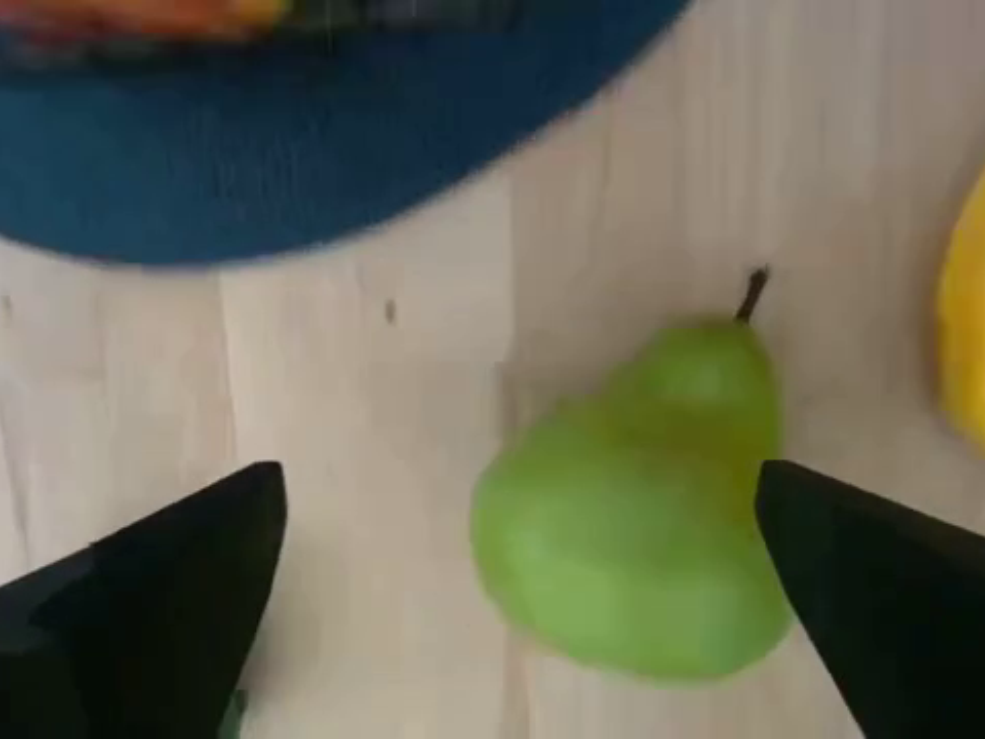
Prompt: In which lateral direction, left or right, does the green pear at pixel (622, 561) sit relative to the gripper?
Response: Confirmed: right.

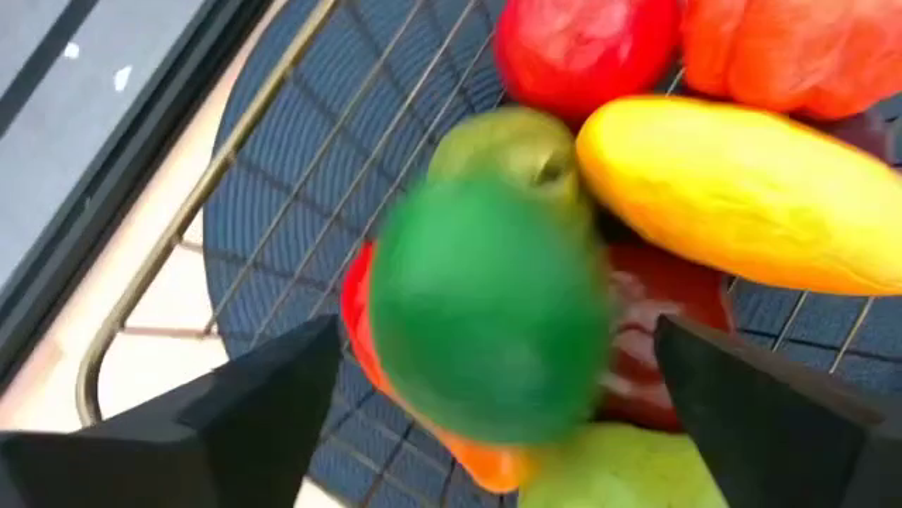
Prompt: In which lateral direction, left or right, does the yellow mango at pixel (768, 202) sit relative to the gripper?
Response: Confirmed: right.

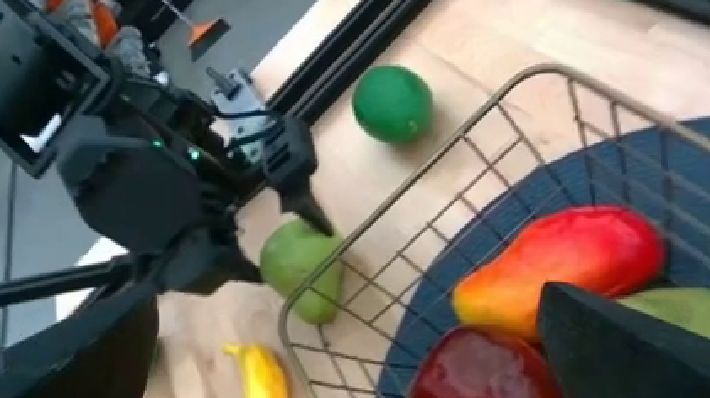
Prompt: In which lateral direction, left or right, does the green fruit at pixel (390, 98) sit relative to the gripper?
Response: Confirmed: right.

